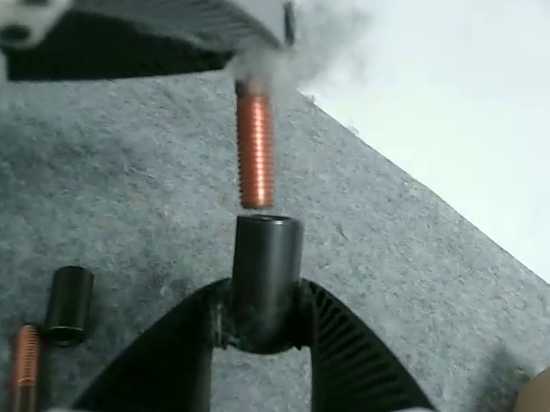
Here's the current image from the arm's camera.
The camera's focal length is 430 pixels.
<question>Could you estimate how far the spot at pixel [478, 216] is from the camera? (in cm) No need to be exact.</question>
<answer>I'd estimate 46 cm.</answer>
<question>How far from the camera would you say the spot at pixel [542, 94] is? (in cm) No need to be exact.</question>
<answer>Roughly 39 cm from the viewpoint.</answer>
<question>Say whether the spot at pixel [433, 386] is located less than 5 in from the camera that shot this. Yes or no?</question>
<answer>No</answer>
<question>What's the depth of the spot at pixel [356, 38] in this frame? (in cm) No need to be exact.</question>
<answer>The depth is 47 cm.</answer>
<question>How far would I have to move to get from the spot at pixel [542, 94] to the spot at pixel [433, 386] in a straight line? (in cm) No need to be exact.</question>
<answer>About 29 cm, straight-line.</answer>
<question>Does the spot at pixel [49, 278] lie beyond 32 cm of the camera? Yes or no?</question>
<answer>No</answer>
